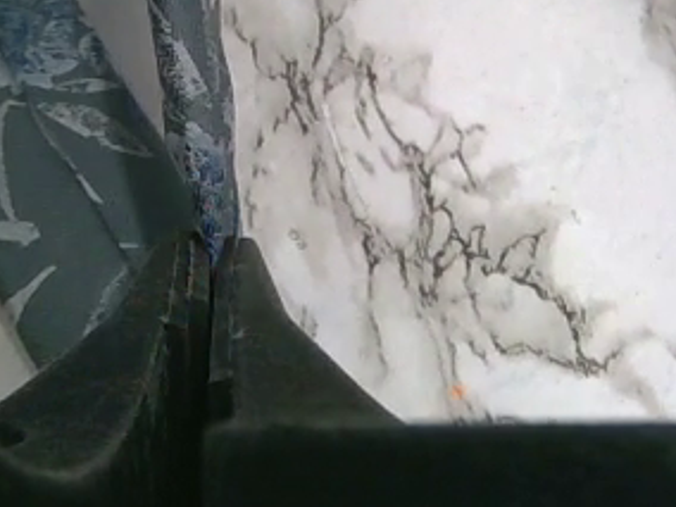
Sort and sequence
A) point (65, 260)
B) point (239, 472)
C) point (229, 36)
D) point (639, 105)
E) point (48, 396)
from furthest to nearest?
point (639, 105) → point (229, 36) → point (65, 260) → point (48, 396) → point (239, 472)

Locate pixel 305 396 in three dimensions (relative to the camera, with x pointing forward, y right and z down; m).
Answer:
(0.085, -0.003, 0.012)

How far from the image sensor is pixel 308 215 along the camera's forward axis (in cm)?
18.2

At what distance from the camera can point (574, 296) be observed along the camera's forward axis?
19.6 cm

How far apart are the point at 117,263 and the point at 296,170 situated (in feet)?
0.135

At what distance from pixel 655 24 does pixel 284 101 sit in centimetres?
8.7

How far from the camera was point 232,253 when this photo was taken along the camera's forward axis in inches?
5.22

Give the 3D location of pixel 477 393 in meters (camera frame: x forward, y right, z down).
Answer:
(0.189, 0.027, 0.027)

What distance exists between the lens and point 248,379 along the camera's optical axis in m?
0.088

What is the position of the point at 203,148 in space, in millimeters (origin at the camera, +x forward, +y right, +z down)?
(136, -20, -15)

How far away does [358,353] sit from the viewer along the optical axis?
18.3 cm

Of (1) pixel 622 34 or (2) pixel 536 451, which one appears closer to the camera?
(2) pixel 536 451

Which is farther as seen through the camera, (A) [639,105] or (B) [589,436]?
(A) [639,105]

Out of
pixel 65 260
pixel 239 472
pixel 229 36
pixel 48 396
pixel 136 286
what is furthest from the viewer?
pixel 229 36

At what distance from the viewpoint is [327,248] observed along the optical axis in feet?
0.598

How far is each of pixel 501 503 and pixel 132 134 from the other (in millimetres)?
142

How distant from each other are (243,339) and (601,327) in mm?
117

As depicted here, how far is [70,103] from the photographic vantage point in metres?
0.163

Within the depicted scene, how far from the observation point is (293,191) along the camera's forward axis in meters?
0.181

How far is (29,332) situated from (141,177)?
0.033 metres

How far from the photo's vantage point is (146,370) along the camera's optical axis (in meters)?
0.091

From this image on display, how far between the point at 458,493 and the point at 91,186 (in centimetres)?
13.8

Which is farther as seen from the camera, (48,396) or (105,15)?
(105,15)
